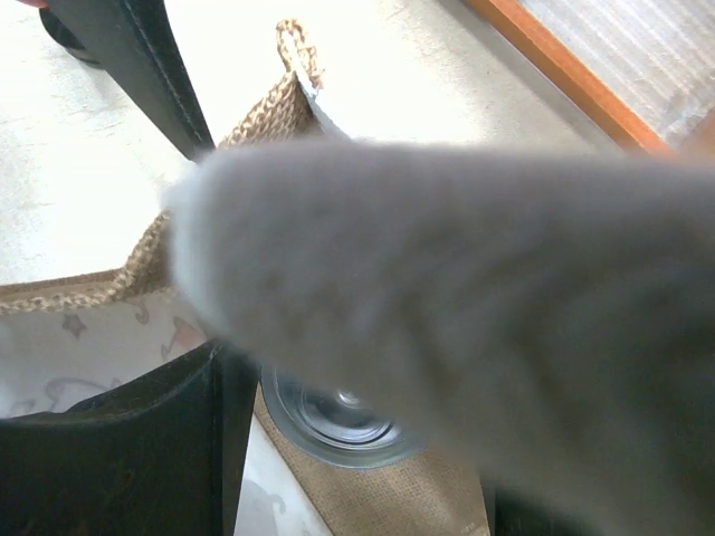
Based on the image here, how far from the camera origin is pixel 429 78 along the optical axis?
0.240m

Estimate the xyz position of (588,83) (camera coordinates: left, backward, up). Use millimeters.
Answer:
(-110, -213, 94)

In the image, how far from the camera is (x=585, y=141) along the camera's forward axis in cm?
24.5

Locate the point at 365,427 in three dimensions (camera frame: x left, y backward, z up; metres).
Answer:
(0.000, -0.124, -0.043)

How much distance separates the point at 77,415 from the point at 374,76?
22.2 centimetres

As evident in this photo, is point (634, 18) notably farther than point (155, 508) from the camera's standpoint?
Yes

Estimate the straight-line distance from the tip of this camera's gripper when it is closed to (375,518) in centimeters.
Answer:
15.4

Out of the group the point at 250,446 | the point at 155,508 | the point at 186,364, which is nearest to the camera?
the point at 155,508

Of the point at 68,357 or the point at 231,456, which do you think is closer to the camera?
the point at 231,456

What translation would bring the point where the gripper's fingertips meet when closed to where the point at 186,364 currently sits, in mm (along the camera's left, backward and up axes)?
(39, 52, -4)

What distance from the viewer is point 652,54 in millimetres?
245

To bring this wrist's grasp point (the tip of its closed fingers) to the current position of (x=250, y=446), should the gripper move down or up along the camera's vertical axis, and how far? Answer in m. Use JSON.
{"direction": "down", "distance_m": 0.075}

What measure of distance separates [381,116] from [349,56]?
0.037 meters

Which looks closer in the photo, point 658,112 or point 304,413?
point 304,413

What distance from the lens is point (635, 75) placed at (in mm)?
245

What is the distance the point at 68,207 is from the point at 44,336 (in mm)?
72

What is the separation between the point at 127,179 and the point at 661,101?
30.1cm

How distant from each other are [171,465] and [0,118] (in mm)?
256

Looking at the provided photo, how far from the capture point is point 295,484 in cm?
24.2

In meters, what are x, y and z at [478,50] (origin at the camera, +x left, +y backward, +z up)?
(-0.063, -0.241, 0.123)

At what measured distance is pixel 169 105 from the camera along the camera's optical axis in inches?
4.23

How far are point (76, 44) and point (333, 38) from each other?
129mm

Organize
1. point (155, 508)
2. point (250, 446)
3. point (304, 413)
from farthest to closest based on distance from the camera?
point (250, 446), point (304, 413), point (155, 508)

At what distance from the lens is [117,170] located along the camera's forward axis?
0.776ft

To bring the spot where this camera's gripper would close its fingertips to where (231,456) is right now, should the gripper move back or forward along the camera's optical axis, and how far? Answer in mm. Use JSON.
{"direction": "back", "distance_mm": 45}

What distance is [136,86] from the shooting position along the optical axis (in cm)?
11.1

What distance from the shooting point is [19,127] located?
9.20 inches
